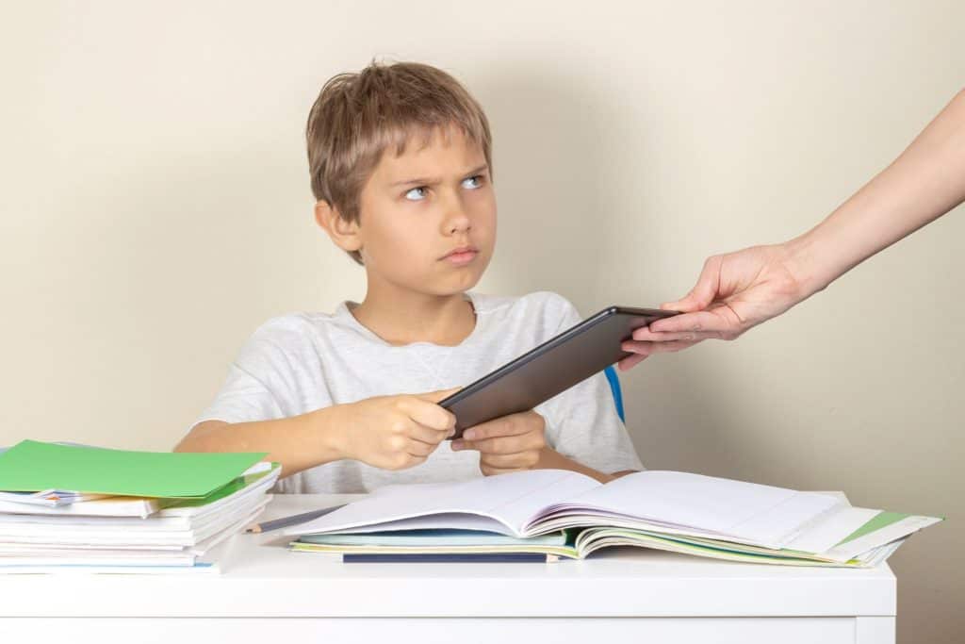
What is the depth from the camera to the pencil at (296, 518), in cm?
205.1
